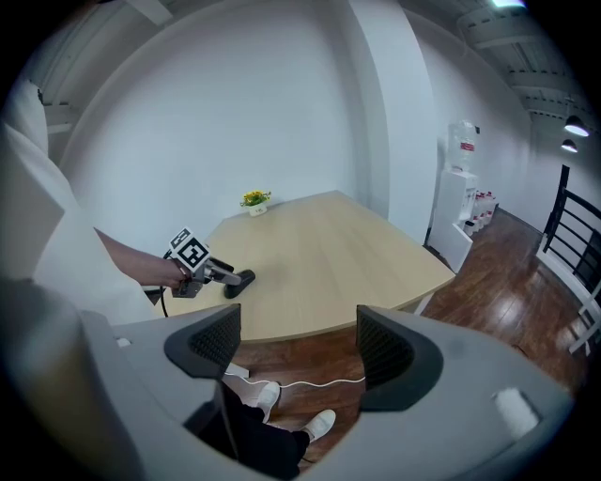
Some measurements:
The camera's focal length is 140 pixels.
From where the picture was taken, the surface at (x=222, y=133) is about 0.81 m away.
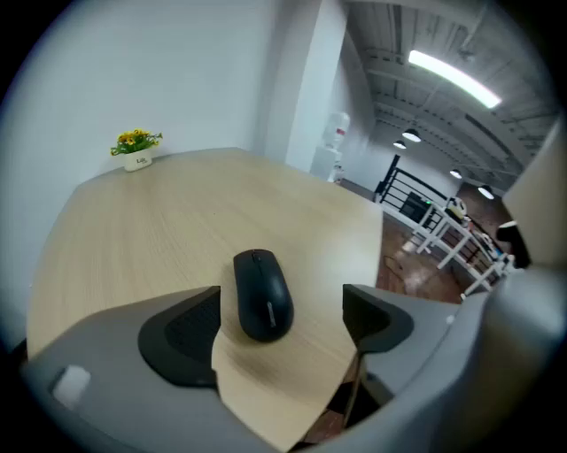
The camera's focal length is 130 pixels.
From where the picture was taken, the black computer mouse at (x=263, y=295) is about 0.12 m away.
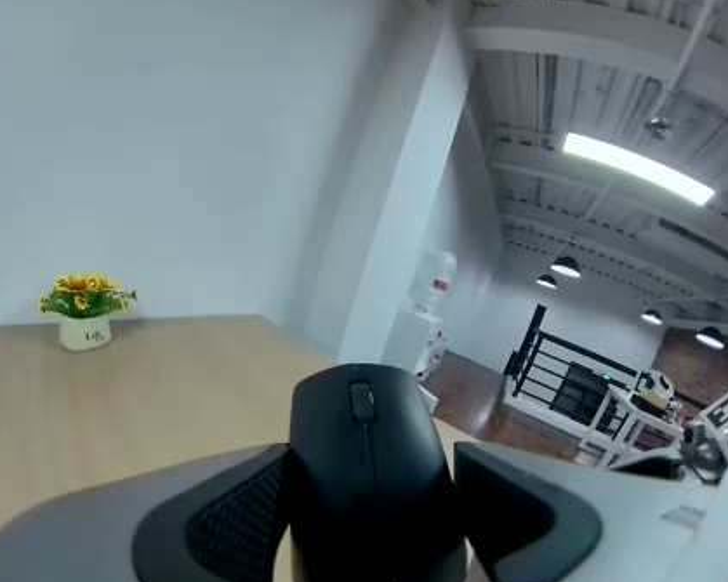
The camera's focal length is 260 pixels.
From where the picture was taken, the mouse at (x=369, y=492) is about 0.08 m away.
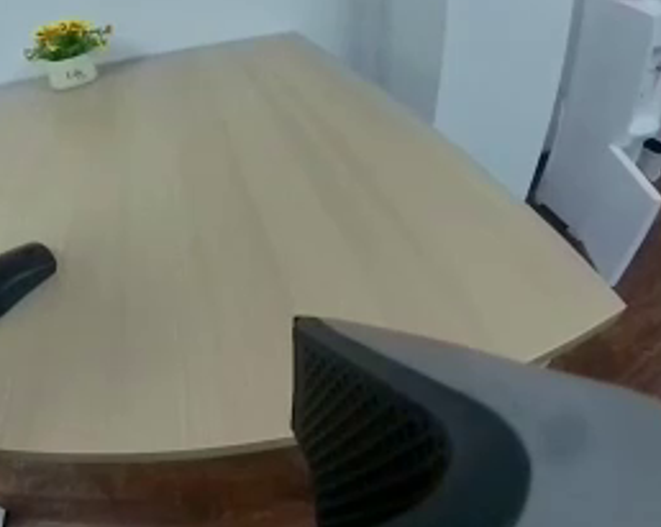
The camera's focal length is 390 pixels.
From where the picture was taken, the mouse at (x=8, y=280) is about 0.30 m away.
